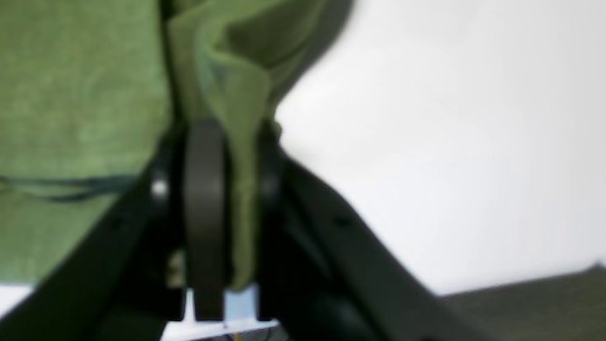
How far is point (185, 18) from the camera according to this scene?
0.14 meters

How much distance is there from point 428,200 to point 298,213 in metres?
0.07

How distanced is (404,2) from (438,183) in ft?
0.18

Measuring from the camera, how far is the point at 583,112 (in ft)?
0.48

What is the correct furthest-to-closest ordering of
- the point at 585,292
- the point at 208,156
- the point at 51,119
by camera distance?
1. the point at 585,292
2. the point at 51,119
3. the point at 208,156

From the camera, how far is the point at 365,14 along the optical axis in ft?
0.49

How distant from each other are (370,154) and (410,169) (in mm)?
12

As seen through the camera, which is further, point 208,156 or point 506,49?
point 506,49

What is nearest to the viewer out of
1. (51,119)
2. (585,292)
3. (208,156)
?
(208,156)

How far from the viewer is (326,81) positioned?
14.9 centimetres

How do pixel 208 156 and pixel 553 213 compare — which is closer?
pixel 208 156

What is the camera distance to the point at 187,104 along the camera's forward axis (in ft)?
0.46

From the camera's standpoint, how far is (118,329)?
0.07 metres

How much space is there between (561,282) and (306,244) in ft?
3.08

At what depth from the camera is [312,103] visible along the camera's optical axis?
14.9 cm

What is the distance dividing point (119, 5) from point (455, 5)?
10.0 cm

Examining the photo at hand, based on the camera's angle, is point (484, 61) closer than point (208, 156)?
No

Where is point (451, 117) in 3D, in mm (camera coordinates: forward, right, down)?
(147, 43, -15)

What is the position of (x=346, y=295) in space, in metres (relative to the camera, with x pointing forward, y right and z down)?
(0.068, 0.006, 0.018)

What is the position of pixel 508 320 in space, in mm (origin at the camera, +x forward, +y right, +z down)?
(890, 354, 264)

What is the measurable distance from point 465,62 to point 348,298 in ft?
0.33

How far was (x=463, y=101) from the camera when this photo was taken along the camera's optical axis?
14.8 cm

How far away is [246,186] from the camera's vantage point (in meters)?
0.09
